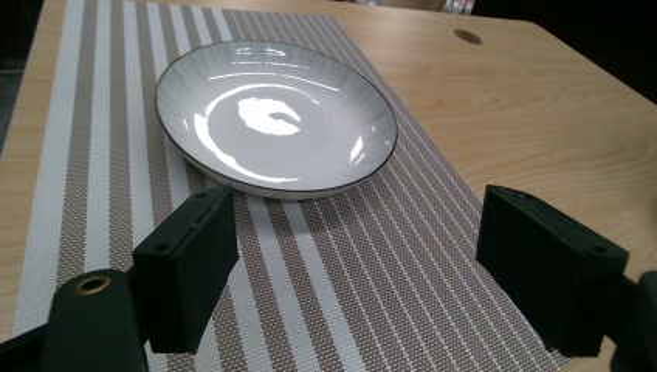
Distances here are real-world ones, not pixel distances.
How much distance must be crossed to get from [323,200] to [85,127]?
174 millimetres

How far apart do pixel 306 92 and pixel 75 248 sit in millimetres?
211

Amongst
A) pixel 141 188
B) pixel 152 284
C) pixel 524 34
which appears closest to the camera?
pixel 152 284

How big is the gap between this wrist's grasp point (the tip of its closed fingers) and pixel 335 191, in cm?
10.3

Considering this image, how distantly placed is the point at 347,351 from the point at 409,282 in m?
0.060

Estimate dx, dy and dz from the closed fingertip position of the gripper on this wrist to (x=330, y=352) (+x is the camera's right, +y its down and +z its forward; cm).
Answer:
(-0.9, 8.1, 6.2)

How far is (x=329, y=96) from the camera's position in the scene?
12.14 inches

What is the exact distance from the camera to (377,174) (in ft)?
0.885

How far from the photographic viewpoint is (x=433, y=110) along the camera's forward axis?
1.171 ft

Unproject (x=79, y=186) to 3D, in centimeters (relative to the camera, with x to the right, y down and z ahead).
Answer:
(-15.1, 0.1, 20.3)

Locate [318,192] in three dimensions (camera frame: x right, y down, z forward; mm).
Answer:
(-5, 5, 209)

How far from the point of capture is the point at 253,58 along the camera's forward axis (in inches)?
11.87

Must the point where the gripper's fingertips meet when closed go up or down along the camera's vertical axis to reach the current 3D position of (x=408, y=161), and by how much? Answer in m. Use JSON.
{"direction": "up", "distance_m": 0.027}

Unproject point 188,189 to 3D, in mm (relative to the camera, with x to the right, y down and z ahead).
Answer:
(-91, 3, 220)

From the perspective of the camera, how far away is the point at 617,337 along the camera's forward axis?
0.209ft

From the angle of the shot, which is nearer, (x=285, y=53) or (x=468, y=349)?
(x=468, y=349)

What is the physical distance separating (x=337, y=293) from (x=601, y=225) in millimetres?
265

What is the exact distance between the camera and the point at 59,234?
0.597 feet

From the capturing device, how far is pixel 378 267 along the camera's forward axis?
8.44 inches

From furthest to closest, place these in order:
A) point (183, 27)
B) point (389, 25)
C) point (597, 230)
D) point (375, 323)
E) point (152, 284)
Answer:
point (389, 25)
point (183, 27)
point (597, 230)
point (375, 323)
point (152, 284)

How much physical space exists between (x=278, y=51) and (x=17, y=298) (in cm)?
25.3

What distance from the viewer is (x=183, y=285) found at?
0.066 m

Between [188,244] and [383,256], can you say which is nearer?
[188,244]

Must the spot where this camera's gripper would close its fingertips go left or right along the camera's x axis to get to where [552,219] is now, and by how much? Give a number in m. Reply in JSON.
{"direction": "right", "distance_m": 0.041}

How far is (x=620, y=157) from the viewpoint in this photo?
395 mm
